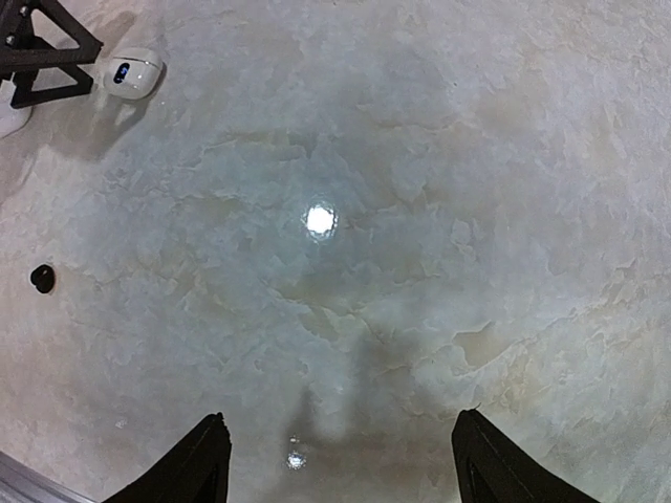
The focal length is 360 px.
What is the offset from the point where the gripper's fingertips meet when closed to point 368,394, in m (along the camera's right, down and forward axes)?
(0.020, 0.043, 0.130)

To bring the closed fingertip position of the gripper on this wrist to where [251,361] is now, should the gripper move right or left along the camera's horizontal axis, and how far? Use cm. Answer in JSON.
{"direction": "left", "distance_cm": 5.9}

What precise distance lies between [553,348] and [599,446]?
4.42 inches

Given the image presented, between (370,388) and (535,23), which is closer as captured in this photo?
(370,388)

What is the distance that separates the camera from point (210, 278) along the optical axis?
234 mm

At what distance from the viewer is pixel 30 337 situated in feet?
0.763

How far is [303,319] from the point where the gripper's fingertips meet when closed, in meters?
0.139

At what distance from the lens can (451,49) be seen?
0.812ft

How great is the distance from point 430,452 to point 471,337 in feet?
0.284

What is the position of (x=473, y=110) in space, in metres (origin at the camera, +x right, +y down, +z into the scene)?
(0.102, -0.105, 0.241)

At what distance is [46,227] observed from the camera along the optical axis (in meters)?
0.242

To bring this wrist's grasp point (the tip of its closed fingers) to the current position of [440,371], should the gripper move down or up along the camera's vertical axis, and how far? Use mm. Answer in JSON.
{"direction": "down", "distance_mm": 29}

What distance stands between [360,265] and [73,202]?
242mm

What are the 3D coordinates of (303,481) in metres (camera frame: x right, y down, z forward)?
(-0.024, 0.165, 0.218)

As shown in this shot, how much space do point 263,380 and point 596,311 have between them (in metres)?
0.253

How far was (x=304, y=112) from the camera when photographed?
24.4cm

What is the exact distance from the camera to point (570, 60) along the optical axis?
9.66 inches

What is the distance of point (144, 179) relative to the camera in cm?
24.3

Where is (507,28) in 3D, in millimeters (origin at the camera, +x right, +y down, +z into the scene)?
(151, -196, 249)

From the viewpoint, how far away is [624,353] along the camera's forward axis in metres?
0.219

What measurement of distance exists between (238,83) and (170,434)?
27.2 cm

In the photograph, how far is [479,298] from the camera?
8.97 inches

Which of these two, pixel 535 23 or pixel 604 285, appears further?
pixel 535 23

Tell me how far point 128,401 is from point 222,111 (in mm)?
234
